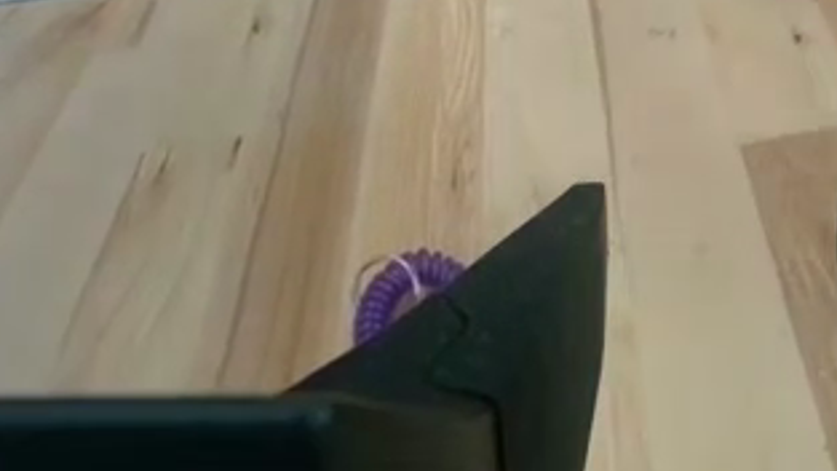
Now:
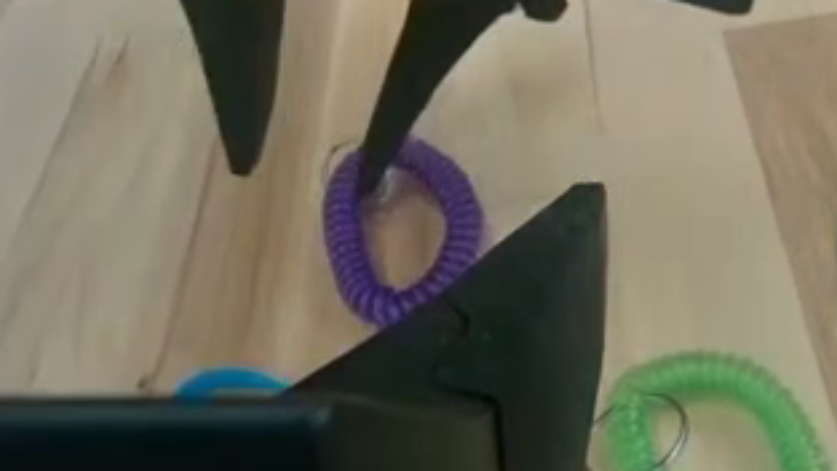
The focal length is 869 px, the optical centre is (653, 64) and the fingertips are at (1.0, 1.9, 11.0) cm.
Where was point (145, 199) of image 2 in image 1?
[183, 313]
